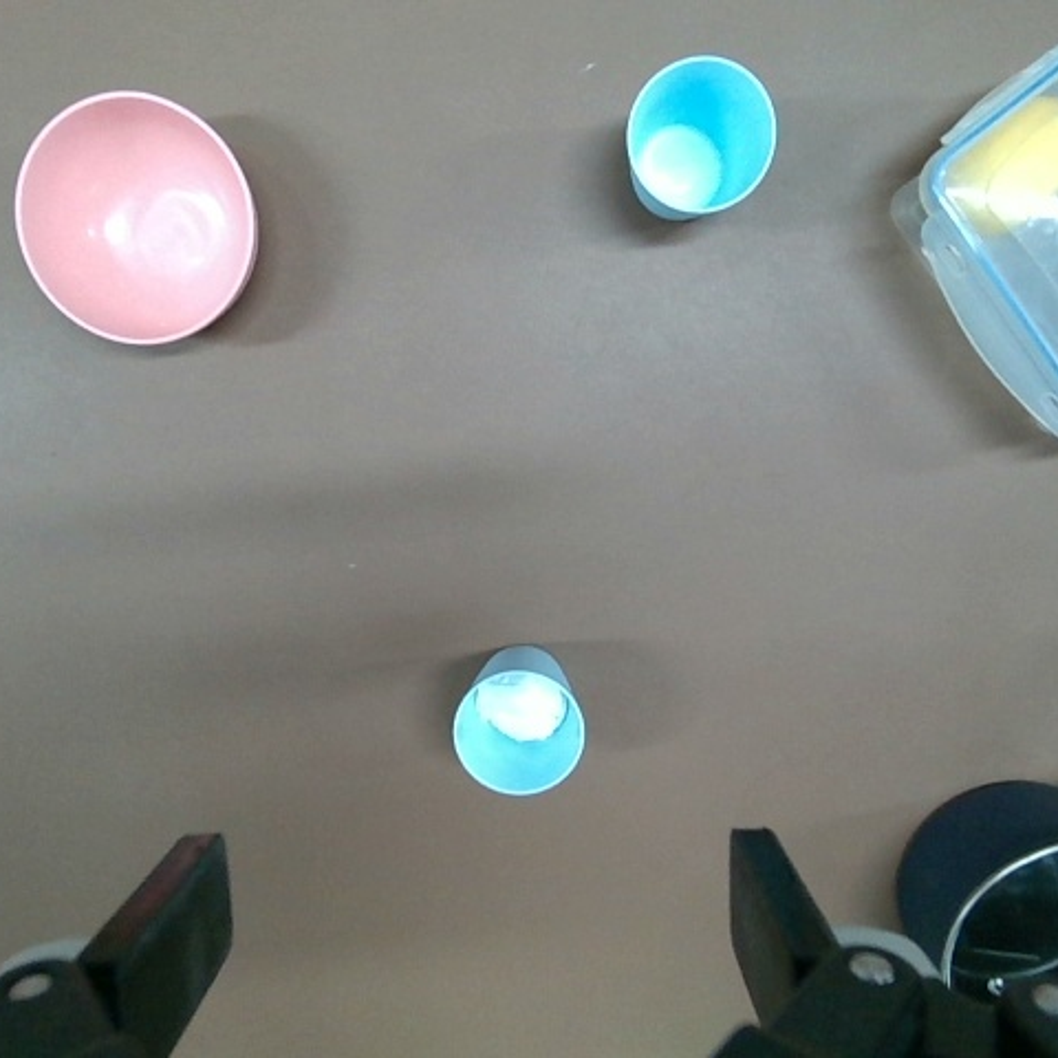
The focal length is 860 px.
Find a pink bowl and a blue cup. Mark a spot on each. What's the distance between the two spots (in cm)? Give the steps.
Pink bowl: at (133, 203), depth ~ 51.2 cm
Blue cup: at (702, 126), depth ~ 50.2 cm
Difference in the image plane ~ 34.4 cm
Depth difference = 51.2 - 50.2 = 1.0 cm
Distance = sqrt(difference in the image plane**2 + depth difference**2) = sqrt(34.4**2 + 1.0**2) = 34.4 cm
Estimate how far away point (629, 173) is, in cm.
51.7
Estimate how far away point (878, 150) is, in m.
0.512
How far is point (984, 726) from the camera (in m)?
0.578
